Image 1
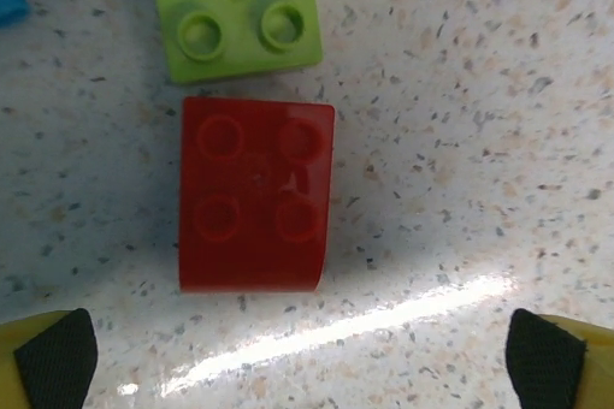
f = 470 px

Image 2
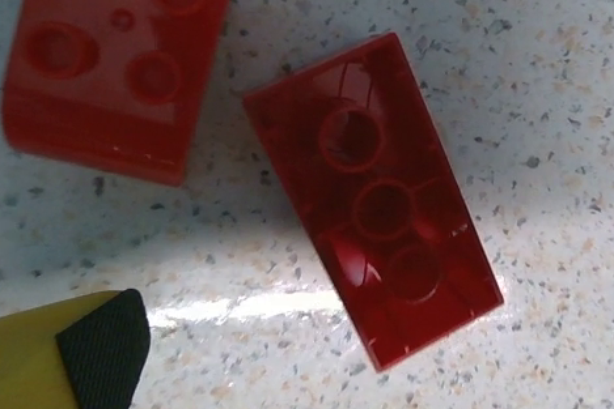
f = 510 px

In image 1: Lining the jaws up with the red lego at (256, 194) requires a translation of 1 cm to the left and 2 cm up.
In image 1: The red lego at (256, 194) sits 10 cm from the camera.
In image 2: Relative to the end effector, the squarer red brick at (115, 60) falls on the left.
